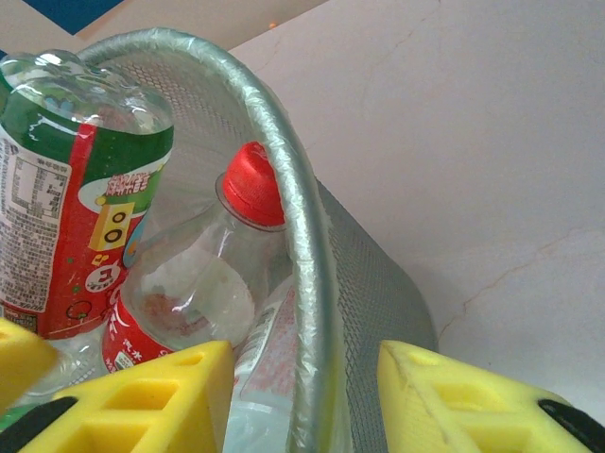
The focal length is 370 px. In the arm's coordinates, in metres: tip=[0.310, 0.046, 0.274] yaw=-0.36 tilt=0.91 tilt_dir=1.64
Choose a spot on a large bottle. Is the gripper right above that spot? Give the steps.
Large bottle: pixel (196, 288)
Going straight down, the gripper lands at: (306, 359)
Gap right in the image ~ -0.060 m
Gap up in the image ~ 0.026 m
Image right, in the arm's axes = (cos(yaw), sin(yaw)) = (cos(-0.36), sin(-0.36)) = (0.936, -0.352)
Image up, in the arm's axes = (-sin(yaw), cos(yaw)) = (0.352, 0.936)
Move = gap right * image right + gap up * image up = -0.060 * (0.936, -0.352) + 0.026 * (0.352, 0.936) = (-0.047, 0.045) m
New position = tip + move = (0.310, 0.046) + (-0.047, 0.045) = (0.263, 0.091) m
Distance to move = sqrt((-0.047)**2 + 0.045**2) = 0.065 m
Lined up (within 0.02 m)? 0.065 >= 0.02, so no
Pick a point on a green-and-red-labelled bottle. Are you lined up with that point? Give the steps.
Green-and-red-labelled bottle: pixel (87, 134)
Going straight down, the gripper lands at: (306, 359)
Gap right in the image ~ -0.067 m
Gap up in the image ~ 0.069 m
Image right, in the arm's axes = (cos(yaw), sin(yaw)) = (cos(-0.36), sin(-0.36)) = (0.936, -0.352)
Image up, in the arm's axes = (-sin(yaw), cos(yaw)) = (0.352, 0.936)
Move = gap right * image right + gap up * image up = -0.067 * (0.936, -0.352) + 0.069 * (0.352, 0.936) = (-0.038, 0.088) m
New position = tip + move = (0.310, 0.046) + (-0.038, 0.088) = (0.272, 0.134) m
Distance to move = sqrt((-0.038)**2 + 0.088**2) = 0.096 m
Lined up (within 0.02 m)? 0.096 >= 0.02, so no
